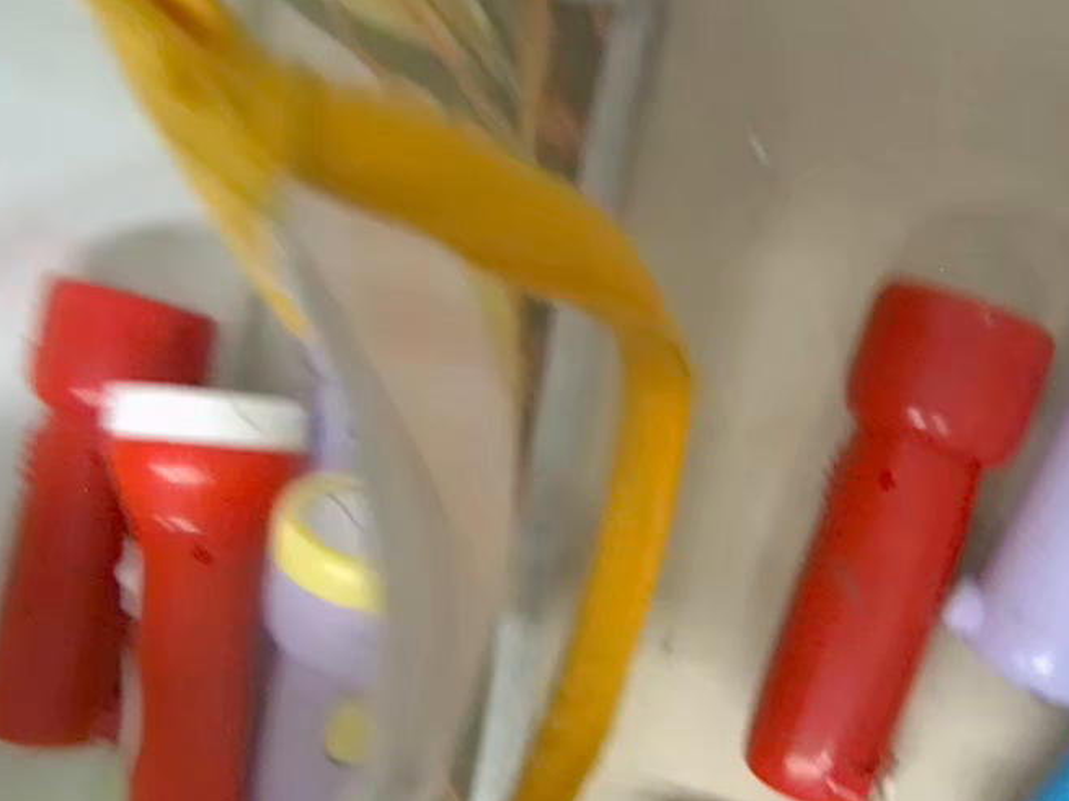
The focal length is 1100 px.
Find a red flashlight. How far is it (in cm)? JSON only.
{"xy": [945, 374], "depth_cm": 25.2}
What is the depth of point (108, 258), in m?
0.314
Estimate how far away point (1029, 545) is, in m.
0.255
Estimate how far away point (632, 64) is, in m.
0.316
